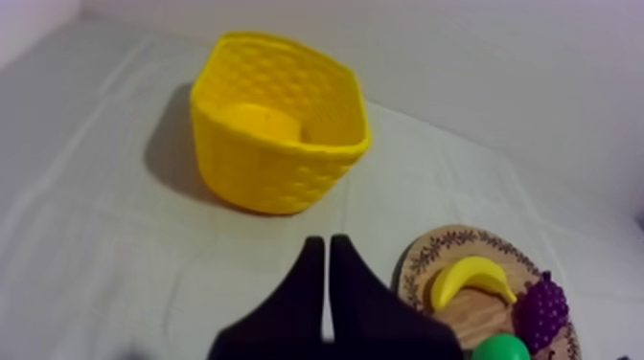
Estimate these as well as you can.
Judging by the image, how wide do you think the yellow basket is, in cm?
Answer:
approximately 18.0cm
